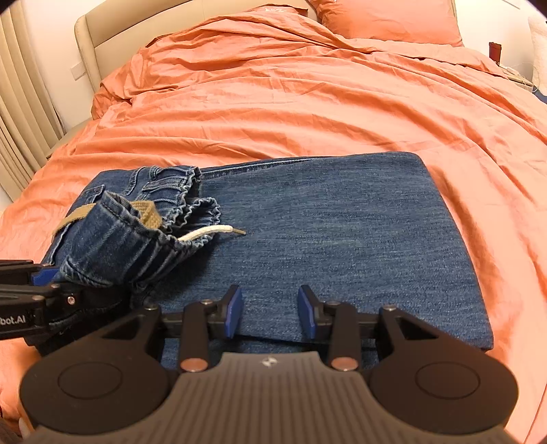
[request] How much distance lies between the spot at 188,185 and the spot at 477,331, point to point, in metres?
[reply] My estimate is 0.256 metres.
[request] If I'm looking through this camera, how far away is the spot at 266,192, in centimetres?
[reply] It's 25.3 centimetres away.
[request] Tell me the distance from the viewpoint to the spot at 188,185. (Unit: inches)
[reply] Roughly 8.8 inches from the viewpoint.
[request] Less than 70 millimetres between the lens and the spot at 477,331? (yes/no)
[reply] No.
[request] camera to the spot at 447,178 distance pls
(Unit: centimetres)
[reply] Its depth is about 22.0 centimetres.
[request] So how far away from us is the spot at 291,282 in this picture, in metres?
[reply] Its depth is about 0.178 metres.
